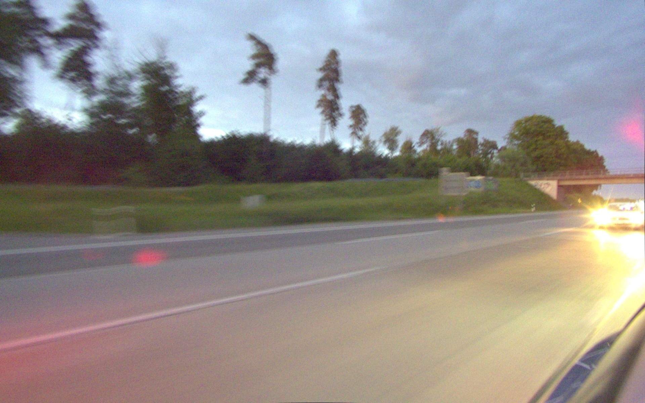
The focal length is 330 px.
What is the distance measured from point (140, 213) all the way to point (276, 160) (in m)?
43.8

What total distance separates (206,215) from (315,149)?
40.9 meters

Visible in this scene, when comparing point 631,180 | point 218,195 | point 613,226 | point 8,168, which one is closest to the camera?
point 613,226

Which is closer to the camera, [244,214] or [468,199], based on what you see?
[244,214]

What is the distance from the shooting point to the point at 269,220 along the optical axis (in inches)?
813

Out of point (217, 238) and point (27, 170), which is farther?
point (27, 170)

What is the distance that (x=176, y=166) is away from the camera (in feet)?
145

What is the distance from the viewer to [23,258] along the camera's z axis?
839 cm

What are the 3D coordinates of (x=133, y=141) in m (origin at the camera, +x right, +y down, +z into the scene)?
(-24.71, -7.28, 44.65)

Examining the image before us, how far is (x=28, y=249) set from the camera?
390 inches

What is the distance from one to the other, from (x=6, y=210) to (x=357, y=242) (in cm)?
1759

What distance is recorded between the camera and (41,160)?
45.2 m

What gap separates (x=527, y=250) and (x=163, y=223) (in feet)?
50.3

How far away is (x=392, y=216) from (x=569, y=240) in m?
14.0

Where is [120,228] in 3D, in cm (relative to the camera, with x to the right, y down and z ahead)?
(-935, 139, 1577)

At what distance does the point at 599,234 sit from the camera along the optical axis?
48.2 ft

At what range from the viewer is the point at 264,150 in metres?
58.1

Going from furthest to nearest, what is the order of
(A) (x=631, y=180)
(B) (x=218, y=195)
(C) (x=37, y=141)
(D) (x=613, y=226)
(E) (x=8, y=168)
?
(A) (x=631, y=180)
(C) (x=37, y=141)
(E) (x=8, y=168)
(B) (x=218, y=195)
(D) (x=613, y=226)

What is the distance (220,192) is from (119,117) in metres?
22.8

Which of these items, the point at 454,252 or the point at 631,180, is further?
the point at 631,180

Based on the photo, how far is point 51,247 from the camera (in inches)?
405

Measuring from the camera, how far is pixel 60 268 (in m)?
7.19

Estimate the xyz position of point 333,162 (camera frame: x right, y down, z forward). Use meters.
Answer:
(2.79, -6.26, 61.94)
